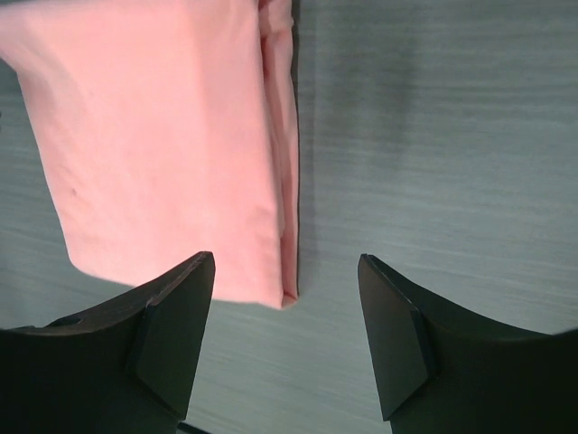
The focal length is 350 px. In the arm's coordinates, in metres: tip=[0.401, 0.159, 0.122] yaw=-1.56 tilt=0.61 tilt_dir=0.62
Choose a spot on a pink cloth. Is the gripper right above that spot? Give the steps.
Pink cloth: at (159, 99)
Where the gripper would land: (343, 189)
Offset right in the image ≈ -0.119 m
Offset up in the image ≈ 0.056 m
Image right, in the arm's axes = (cos(yaw), sin(yaw)) = (cos(-1.56), sin(-1.56)) = (0.011, -1.000)
Image up, in the arm's axes = (-sin(yaw), cos(yaw)) = (1.000, 0.011)
Move = offset right × image right + offset up × image up = -0.119 × (0.011, -1.000) + 0.056 × (1.000, 0.011) = (0.055, 0.120) m
Goal = tip + move = (0.401, 0.159) + (0.055, 0.120) = (0.456, 0.279) m
Distance to move = √(0.055² + 0.120²) = 0.132 m
Lined up (within 0.02 m)? 0.132 ≥ 0.02, so no
